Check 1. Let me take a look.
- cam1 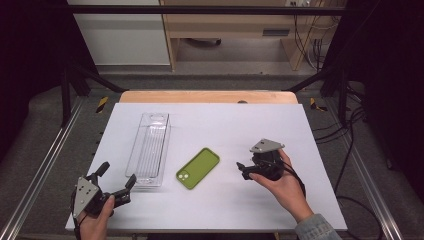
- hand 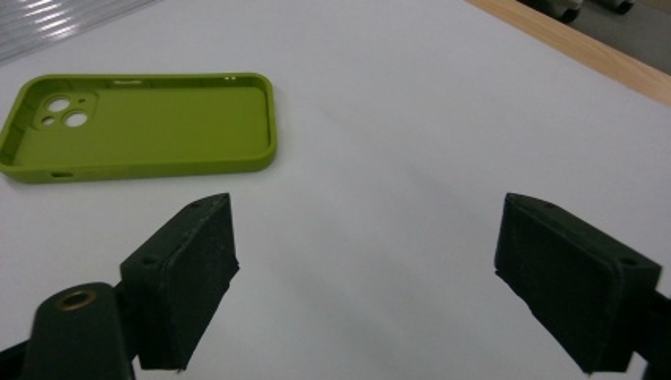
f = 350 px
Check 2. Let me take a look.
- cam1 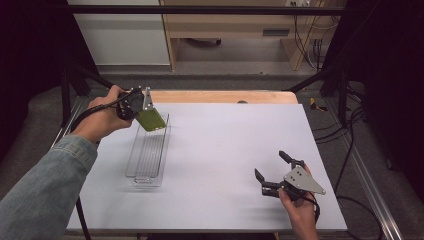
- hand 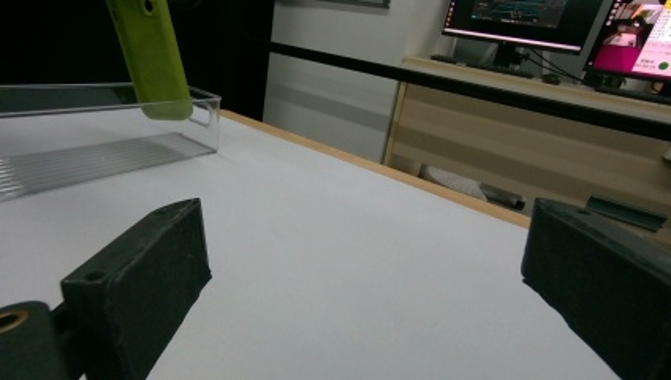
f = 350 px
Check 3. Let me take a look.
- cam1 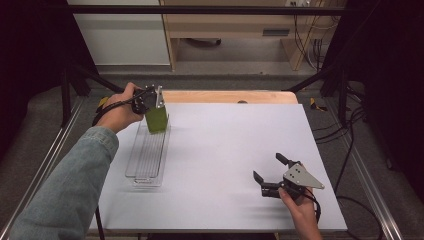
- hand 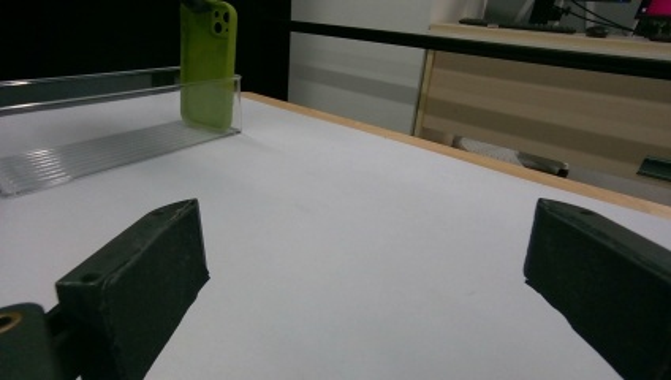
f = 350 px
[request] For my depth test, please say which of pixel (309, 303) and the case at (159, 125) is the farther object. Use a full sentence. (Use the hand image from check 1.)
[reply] Of pixel (309, 303) and the case at (159, 125), the camera is farther from the case at (159, 125).
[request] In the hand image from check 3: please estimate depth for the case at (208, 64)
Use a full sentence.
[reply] The range from the camera to the case at (208, 64) is 17.0 inches.
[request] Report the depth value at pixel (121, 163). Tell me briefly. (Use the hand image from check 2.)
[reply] The photo places pixel (121, 163) at a depth of 14.3 inches.
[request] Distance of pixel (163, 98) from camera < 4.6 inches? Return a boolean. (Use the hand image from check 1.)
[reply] False
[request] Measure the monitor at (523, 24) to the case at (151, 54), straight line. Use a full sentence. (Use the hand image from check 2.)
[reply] The segment joining the monitor at (523, 24) and the case at (151, 54) has a length of 63.6 inches.
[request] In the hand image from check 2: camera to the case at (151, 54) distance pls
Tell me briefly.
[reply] The depth of the case at (151, 54) is 15.3 inches.
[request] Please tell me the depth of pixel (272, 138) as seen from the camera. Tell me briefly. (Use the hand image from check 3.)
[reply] Along the camera's viewing axis, pixel (272, 138) is 17.8 inches out.
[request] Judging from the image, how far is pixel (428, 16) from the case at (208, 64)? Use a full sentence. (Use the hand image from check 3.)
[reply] The distance of pixel (428, 16) from the case at (208, 64) is about 45.3 inches.
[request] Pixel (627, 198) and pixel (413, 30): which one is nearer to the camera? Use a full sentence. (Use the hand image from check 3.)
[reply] Of pixel (627, 198) and pixel (413, 30), the camera is closer to pixel (627, 198).
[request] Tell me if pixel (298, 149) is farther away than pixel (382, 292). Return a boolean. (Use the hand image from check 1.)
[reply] True
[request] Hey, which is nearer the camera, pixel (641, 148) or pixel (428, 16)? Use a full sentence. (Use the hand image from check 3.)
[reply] When pixel (641, 148) and pixel (428, 16) are compared by distance to the camera, the closer is pixel (641, 148).
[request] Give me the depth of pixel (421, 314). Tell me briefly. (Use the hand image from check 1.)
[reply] Looking through the camera, pixel (421, 314) is about 7.0 inches away.
